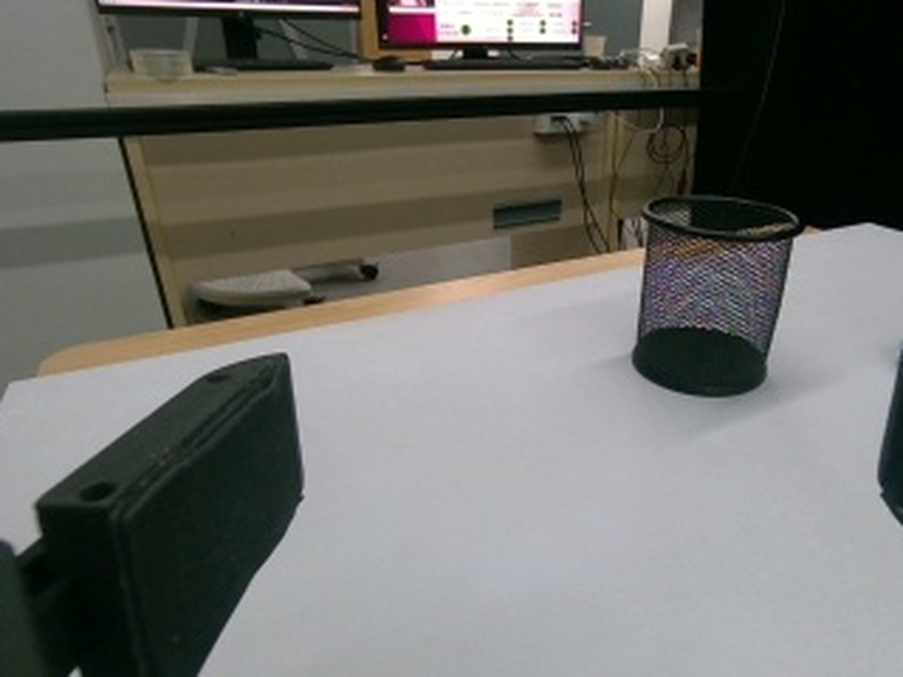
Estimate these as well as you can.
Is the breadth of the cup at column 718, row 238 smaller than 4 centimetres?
Nope
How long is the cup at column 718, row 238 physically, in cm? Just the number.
12.4
